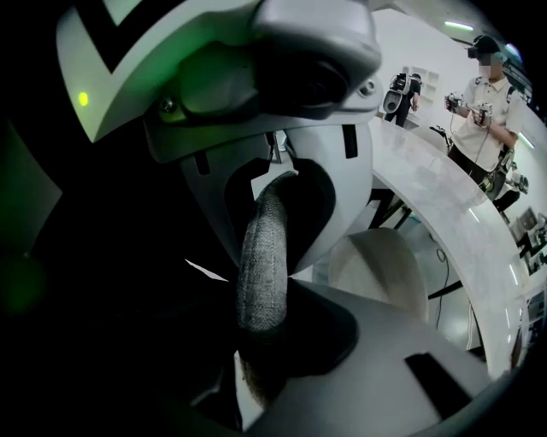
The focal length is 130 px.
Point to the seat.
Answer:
(380, 265)

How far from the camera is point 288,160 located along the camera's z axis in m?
1.675
